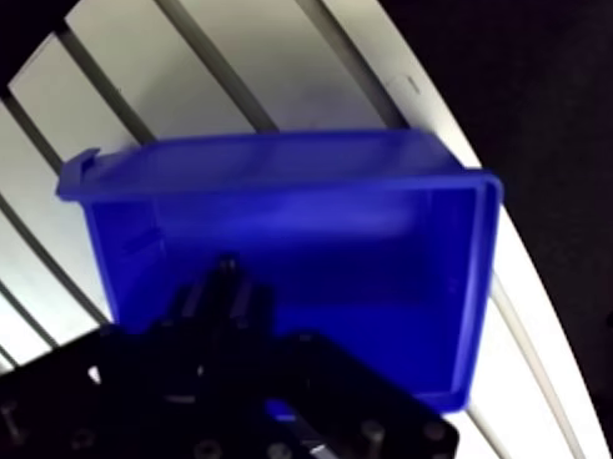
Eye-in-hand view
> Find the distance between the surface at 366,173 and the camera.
Depth: 148 millimeters.
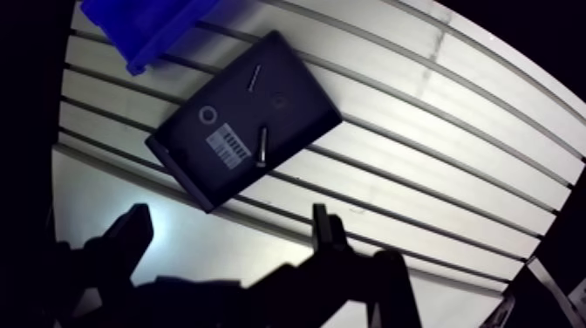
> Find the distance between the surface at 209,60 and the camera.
Depth: 373 millimeters.
